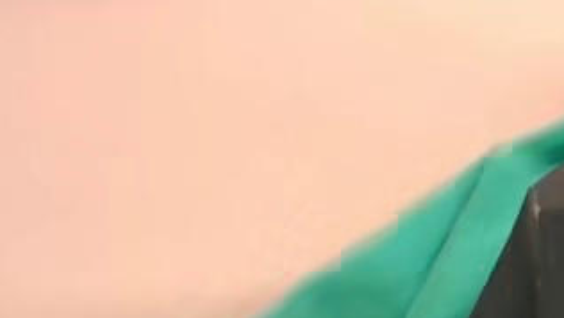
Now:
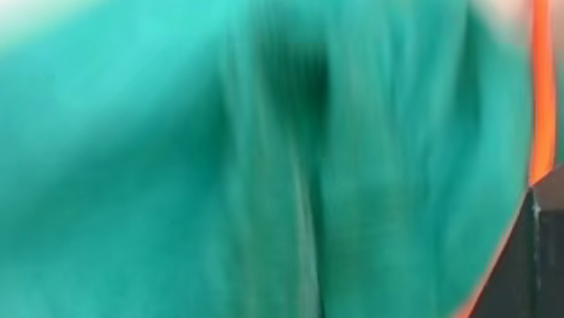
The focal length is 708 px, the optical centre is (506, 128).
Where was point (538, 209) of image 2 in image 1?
on the gripper
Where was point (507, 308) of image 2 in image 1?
on the gripper
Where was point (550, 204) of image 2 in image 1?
on the gripper
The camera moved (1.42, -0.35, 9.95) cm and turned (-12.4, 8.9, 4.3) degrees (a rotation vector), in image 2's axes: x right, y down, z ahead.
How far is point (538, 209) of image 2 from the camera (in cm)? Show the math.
Same point in image 1: it moves with the camera, so can't triangulate
Depth by eye: about 7.5 cm
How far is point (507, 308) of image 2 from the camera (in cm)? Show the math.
Same point in image 1: it moves with the camera, so can't triangulate
Depth by eye: about 6.7 cm
